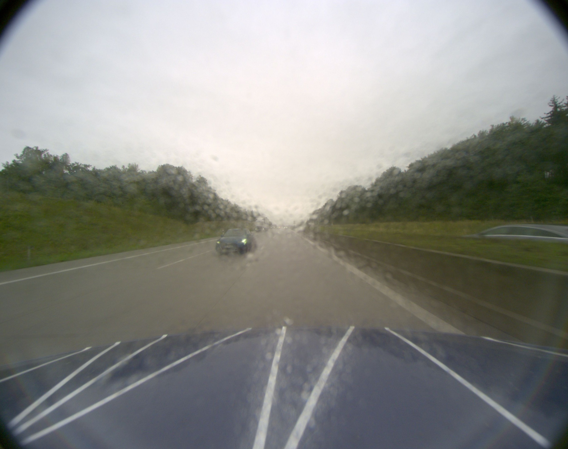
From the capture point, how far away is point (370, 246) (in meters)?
7.11

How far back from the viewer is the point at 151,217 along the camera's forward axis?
107 feet

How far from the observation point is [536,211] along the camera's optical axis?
29.1 m

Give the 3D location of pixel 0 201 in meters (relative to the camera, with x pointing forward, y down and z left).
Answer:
(16.52, -2.11, 23.57)

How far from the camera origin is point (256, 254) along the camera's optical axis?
11.6 m

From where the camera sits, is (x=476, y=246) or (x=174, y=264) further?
(x=174, y=264)

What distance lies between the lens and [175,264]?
929cm

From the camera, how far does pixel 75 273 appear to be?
8.17 metres

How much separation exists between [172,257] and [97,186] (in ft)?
217

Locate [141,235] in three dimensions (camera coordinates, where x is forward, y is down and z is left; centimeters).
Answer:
(2376, 99, 1708)

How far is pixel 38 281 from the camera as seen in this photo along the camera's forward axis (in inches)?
274

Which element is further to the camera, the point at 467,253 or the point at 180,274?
the point at 180,274

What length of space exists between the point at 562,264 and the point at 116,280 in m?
11.0

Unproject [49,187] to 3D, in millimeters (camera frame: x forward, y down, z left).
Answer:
(22663, -4465, 26738)

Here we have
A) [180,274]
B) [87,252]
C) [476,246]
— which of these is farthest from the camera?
[87,252]

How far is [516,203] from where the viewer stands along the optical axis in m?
32.2

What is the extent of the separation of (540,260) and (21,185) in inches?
1442

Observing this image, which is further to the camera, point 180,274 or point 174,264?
point 174,264

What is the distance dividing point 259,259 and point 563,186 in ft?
180

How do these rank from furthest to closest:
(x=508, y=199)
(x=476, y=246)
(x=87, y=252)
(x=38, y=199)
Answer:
(x=508, y=199)
(x=38, y=199)
(x=87, y=252)
(x=476, y=246)

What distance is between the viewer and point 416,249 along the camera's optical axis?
5.49 meters

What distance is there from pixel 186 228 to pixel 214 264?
31377 millimetres

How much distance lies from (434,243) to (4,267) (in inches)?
708
